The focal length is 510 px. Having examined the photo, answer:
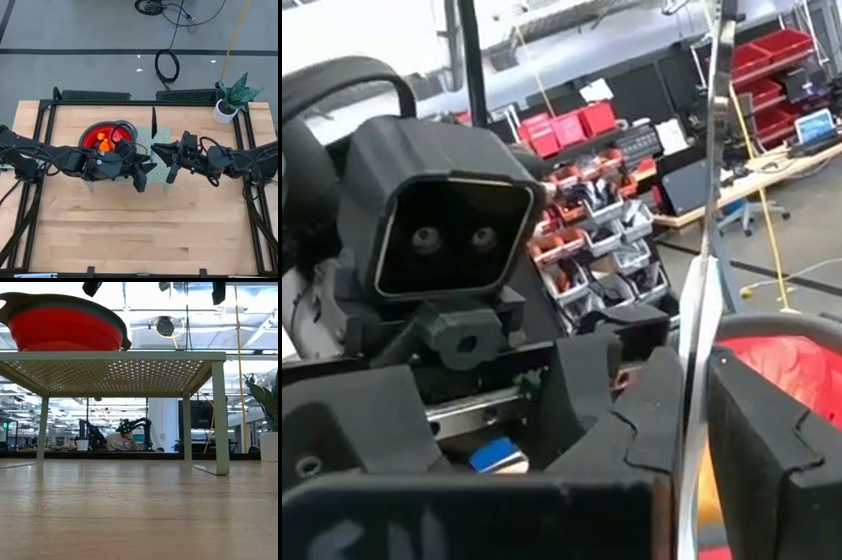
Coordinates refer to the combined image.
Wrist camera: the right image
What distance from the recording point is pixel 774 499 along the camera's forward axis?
0.185 feet

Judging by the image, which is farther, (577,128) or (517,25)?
(517,25)

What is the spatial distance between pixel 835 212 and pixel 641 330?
4049mm

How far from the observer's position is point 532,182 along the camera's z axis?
161mm

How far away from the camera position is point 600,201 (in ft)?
7.068

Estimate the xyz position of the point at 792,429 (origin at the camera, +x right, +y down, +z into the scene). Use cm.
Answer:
(3.1, 2.0, 6.4)

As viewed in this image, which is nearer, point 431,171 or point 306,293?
point 431,171

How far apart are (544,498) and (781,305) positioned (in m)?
2.884

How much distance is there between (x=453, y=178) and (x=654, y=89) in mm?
4979

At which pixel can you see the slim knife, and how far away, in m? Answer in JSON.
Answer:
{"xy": [697, 324], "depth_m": 0.099}

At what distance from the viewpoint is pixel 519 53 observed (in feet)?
15.753

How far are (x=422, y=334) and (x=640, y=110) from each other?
4.866 metres

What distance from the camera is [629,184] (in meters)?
2.224

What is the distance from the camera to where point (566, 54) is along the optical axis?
4829mm

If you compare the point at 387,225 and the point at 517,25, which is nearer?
the point at 387,225

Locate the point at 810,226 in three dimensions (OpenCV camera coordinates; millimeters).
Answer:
(1890, -412, 3584)

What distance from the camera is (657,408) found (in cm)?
7.4

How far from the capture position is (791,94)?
462.9 cm
